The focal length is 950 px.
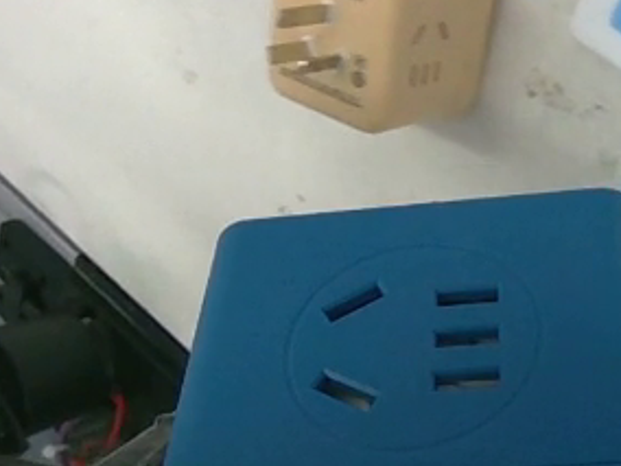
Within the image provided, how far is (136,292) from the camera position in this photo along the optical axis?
54.6cm

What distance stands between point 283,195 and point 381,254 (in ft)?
1.060

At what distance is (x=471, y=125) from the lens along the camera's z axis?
1.199 feet

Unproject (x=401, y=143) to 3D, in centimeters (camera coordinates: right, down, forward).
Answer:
(3.8, -3.6, 39.2)

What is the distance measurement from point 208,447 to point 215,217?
0.377 m

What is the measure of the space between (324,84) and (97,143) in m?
0.237

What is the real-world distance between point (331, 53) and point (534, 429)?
0.241m

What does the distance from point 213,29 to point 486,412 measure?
1.237 ft

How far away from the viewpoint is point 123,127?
522 mm

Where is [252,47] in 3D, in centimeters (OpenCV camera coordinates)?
(-2.4, -8.3, 44.3)

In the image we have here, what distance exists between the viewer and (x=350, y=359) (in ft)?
0.377

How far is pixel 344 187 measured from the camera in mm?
420

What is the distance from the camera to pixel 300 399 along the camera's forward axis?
4.43 inches

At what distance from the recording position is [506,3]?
345 mm

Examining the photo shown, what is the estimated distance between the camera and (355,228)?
131 mm

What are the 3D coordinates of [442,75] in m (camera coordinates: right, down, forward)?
(0.047, -0.055, 0.336)

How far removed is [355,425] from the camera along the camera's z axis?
0.353 feet

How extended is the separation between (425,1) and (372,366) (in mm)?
224
